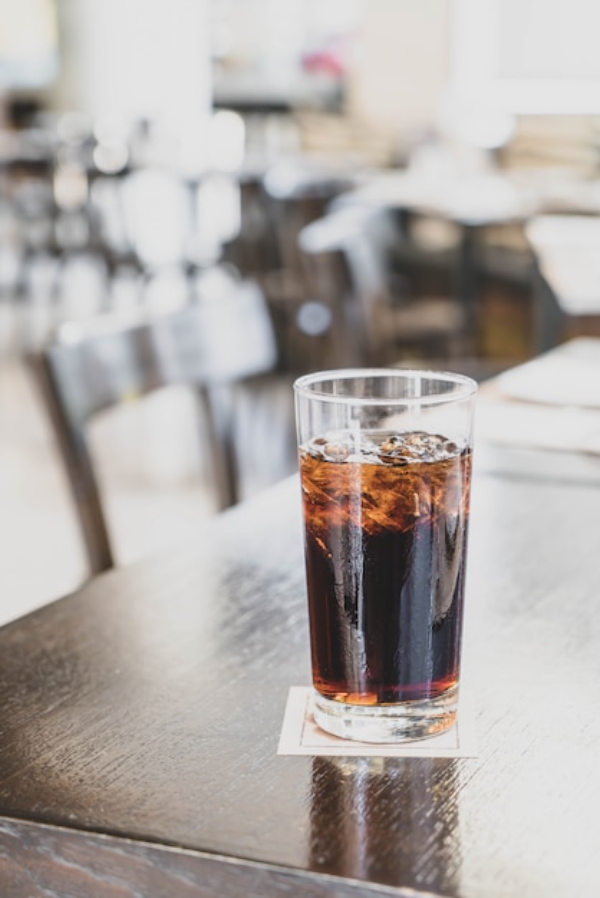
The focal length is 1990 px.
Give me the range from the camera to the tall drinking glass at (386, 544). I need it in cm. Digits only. 77.4
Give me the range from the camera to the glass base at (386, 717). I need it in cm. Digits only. 77.5
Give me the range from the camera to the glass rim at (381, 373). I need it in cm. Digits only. 83.9
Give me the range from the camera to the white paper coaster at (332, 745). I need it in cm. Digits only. 77.2
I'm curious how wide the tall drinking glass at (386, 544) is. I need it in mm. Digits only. 62
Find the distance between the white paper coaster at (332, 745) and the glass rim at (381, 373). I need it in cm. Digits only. 16.3
